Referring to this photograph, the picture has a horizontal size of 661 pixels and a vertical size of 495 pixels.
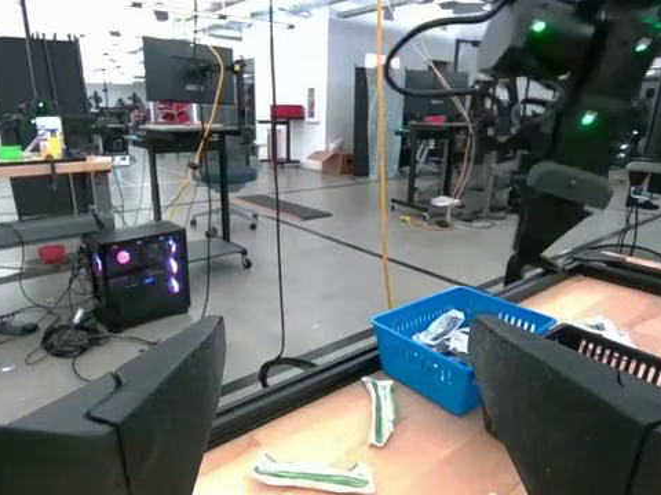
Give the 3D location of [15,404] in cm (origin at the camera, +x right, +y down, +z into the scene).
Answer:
(-102.8, 51.5, 137.8)

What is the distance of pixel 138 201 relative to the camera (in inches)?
125.09

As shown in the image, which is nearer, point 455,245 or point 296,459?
point 296,459

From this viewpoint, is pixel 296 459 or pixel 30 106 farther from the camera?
pixel 30 106

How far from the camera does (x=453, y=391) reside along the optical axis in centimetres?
36.7

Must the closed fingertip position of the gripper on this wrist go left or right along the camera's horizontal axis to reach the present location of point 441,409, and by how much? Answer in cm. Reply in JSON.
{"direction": "right", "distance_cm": 9.0}

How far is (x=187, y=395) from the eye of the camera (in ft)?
0.261

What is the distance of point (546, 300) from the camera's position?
0.623 m

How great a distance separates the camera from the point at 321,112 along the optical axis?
4924 mm

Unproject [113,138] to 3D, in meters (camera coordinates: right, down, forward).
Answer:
(-1.300, -0.656, 2.591)

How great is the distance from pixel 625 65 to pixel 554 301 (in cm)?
36.0

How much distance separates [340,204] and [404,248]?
121.4 centimetres

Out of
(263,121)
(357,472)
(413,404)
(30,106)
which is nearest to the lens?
(357,472)

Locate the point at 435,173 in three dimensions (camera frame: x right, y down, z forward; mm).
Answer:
(962, -678, 4172)

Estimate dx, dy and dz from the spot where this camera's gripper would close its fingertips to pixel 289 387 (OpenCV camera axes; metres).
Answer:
(-0.039, 0.102, 0.276)

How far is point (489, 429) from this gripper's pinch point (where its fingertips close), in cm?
29.7

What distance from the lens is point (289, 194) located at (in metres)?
4.226

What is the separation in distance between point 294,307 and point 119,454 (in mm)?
2009

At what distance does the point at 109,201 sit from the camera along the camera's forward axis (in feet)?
6.062

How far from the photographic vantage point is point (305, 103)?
16.456 ft

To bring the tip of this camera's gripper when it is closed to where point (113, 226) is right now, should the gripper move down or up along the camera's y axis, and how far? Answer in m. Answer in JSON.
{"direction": "up", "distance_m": 0.112}

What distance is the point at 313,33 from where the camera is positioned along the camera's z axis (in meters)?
4.756

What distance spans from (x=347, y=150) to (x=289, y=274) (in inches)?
118.15

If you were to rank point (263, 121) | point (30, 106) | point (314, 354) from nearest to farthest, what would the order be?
point (314, 354) < point (30, 106) < point (263, 121)

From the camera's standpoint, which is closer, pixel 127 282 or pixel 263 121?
pixel 127 282

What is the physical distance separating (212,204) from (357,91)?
236.8 centimetres

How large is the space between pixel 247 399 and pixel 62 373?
1.517m
